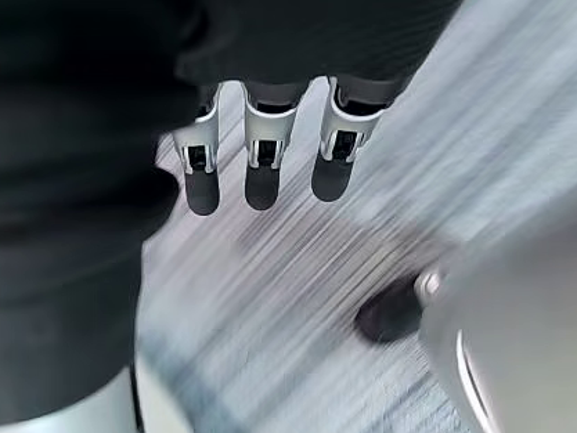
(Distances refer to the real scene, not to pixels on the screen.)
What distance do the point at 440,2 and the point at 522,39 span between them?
0.595 metres

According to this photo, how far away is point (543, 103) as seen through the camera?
56.3 cm

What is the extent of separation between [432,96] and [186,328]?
478 millimetres

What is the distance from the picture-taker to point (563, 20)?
0.573 m

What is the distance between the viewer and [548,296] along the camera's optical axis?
20.6 centimetres

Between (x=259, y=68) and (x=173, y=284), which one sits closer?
(x=259, y=68)

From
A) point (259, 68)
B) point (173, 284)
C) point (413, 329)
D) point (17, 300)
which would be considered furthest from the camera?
point (173, 284)

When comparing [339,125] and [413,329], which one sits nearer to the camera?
[339,125]

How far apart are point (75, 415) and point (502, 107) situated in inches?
24.19

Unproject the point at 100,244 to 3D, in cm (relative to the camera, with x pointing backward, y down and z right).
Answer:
(-5.2, 0.4, -2.5)

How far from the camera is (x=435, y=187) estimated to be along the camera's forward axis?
57.3 centimetres

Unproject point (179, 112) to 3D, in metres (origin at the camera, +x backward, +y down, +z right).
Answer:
(-0.058, -0.015, -0.016)

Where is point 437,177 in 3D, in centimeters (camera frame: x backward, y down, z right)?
(-57.3, -4.8, 18.9)

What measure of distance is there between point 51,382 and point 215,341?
0.584 meters

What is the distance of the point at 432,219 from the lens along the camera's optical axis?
22.34 inches

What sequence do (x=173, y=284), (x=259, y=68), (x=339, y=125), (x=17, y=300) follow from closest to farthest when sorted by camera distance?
(x=17, y=300) < (x=259, y=68) < (x=339, y=125) < (x=173, y=284)

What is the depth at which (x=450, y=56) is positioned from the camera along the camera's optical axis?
0.594 m

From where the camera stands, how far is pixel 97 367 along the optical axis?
0.193ft

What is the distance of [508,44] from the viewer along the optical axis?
582 millimetres

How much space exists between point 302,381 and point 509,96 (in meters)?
0.453

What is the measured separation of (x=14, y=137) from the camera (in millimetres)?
42

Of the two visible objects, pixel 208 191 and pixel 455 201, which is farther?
pixel 455 201
